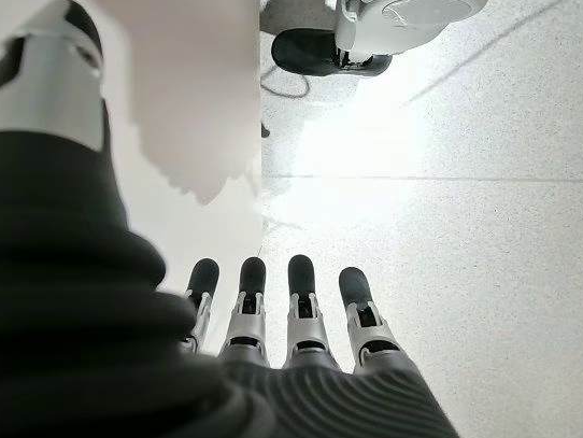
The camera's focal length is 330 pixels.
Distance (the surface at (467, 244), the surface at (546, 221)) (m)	0.131
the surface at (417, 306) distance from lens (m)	0.667
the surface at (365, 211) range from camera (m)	0.612
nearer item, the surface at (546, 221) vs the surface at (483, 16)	surface at (483, 16)
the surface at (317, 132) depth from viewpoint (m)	0.571
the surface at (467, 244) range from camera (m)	0.636
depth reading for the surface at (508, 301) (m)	0.670
